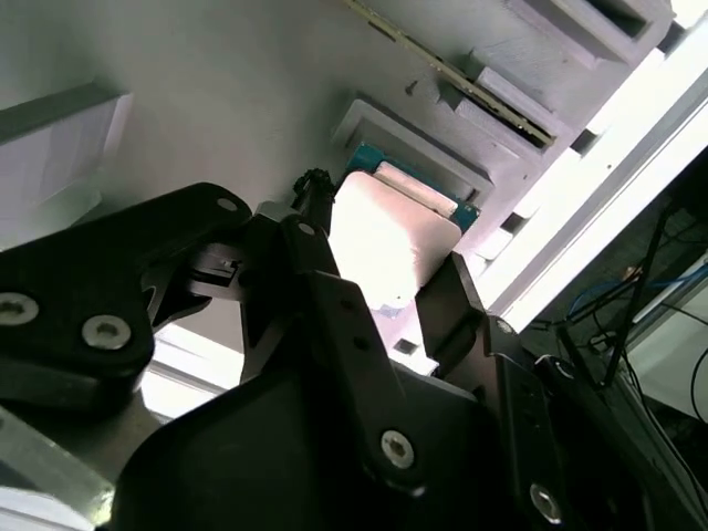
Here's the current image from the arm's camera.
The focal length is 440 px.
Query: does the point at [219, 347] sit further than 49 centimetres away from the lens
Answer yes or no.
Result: No
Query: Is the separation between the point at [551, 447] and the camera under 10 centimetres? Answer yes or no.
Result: Yes
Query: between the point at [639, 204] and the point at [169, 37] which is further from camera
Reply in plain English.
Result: Out of the point at [639, 204] and the point at [169, 37], the one further from the camera is the point at [639, 204].
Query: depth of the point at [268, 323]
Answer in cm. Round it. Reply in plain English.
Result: The estimated depth of the point at [268, 323] from the camera is 10 centimetres.
